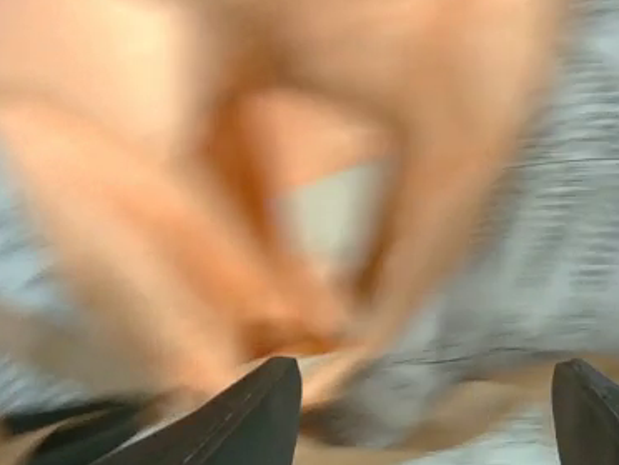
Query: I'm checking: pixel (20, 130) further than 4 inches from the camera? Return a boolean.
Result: true
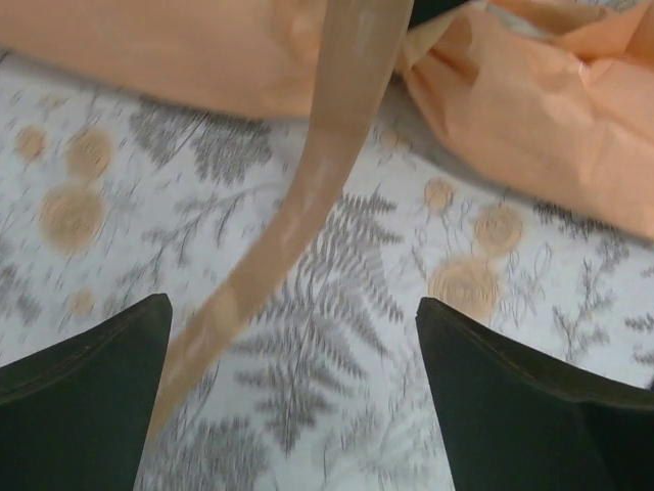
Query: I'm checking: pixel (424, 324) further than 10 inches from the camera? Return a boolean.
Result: false
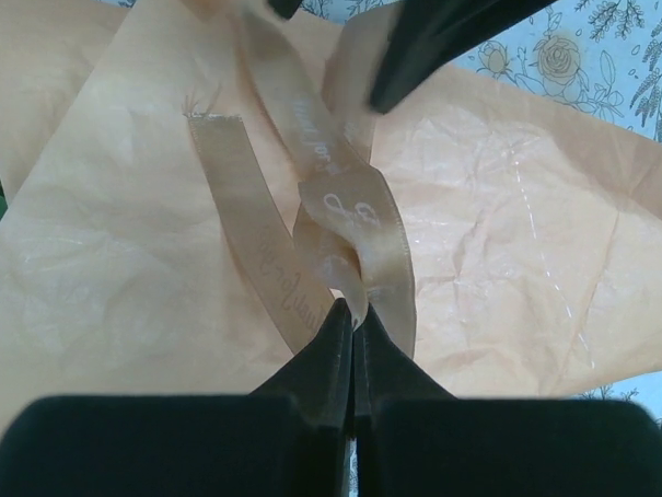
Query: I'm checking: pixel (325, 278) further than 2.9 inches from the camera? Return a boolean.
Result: true
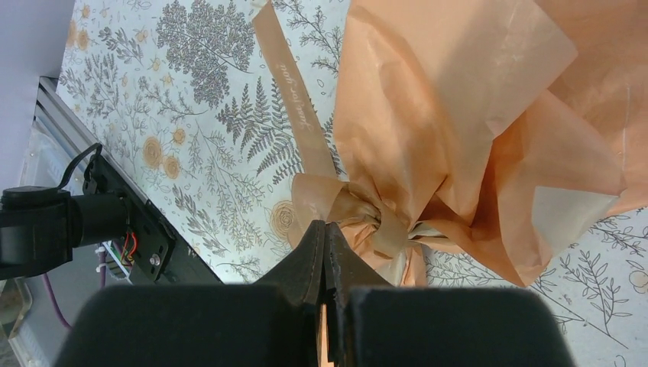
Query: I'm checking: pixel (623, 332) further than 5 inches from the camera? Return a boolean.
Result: true
